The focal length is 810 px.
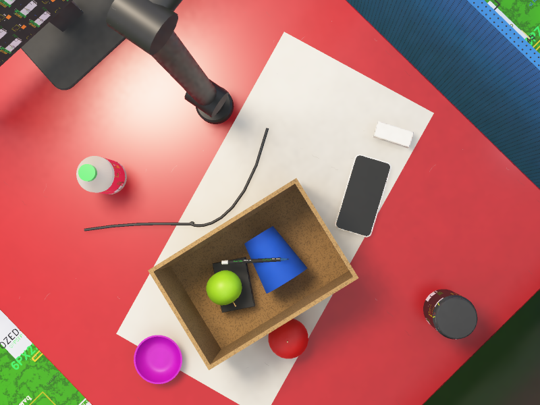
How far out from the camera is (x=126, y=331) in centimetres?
156.7

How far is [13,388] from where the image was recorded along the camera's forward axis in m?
2.22

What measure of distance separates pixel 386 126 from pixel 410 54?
0.51 metres

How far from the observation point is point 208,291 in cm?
148.1

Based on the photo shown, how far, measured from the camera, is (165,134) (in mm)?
1572

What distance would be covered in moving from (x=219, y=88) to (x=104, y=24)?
12.39 inches

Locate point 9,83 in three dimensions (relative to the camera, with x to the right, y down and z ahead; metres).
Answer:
(-0.509, -0.233, 1.591)

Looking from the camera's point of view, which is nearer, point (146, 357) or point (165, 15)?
point (165, 15)

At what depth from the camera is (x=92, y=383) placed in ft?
5.15

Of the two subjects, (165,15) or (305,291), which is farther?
(305,291)

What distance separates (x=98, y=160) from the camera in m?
1.45

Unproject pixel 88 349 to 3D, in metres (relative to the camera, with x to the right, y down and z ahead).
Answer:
(-0.350, 0.284, 1.572)

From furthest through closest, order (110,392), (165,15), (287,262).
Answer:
(110,392)
(287,262)
(165,15)

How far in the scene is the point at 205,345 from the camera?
1443 mm

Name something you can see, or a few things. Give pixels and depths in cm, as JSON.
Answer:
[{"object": "cup", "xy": [274, 249], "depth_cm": 147.3}, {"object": "pen", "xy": [253, 260], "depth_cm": 146.9}, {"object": "block", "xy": [393, 134], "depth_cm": 152.2}]

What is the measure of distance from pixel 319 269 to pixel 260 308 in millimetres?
136

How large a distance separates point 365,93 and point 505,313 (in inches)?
19.39

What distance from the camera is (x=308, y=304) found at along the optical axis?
1.38 m
